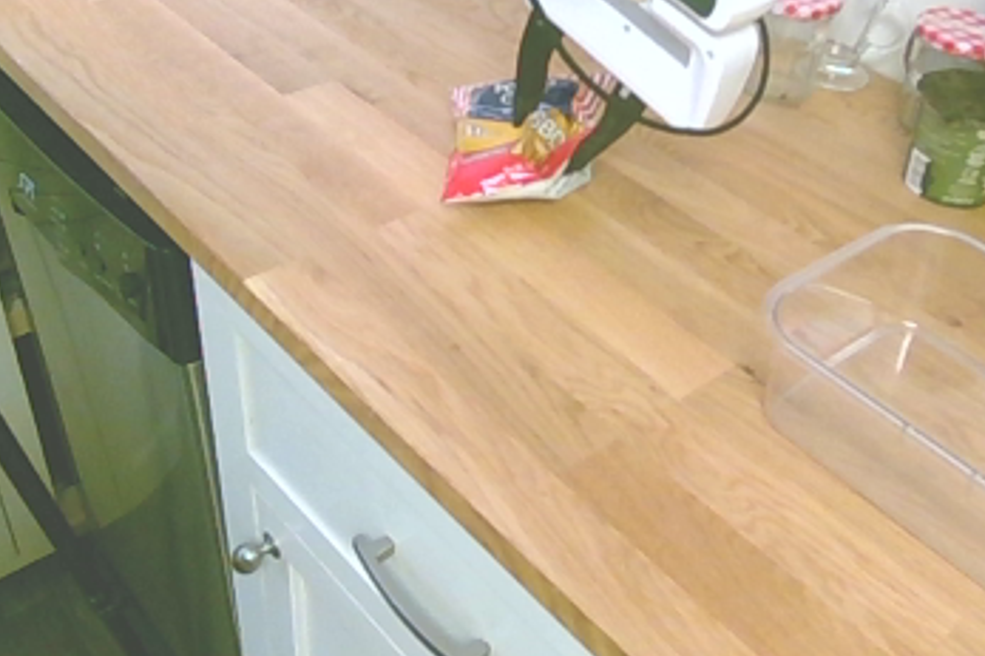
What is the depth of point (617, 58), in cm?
71.1
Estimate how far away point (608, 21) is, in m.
0.705
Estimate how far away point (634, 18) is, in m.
0.695
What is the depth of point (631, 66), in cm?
70.7
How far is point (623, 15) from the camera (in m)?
0.697
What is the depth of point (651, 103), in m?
0.708
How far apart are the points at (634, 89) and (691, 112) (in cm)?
4.6
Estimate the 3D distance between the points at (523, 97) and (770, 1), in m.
0.203
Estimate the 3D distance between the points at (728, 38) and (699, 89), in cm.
3.5
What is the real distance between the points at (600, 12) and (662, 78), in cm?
6.1
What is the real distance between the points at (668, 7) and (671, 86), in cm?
5.3
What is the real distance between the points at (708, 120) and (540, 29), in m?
0.143
